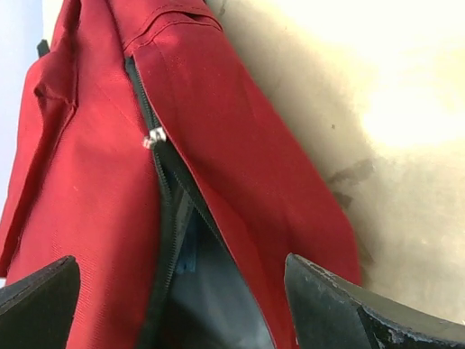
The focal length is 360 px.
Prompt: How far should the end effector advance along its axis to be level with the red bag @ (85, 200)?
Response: 6.5 centimeters or so.

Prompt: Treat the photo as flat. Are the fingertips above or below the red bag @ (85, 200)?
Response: In the photo, the fingertips are below the red bag @ (85, 200).

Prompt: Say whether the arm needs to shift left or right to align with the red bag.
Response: I'd say left.

